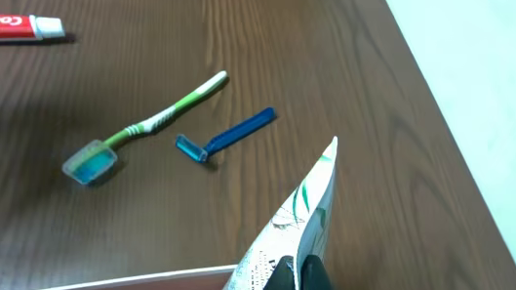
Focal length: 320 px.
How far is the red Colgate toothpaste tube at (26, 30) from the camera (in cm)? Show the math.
True size: about 2.2 cm
Edges: (26, 16), (26, 40)
Size in pixels = 40 - 16 = 24 px
Depth = focal length * true size / size in pixels = 320 * 2.2 / 24 = 29.3 cm
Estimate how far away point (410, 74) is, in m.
0.505
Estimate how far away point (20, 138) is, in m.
0.262
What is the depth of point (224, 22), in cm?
41.2
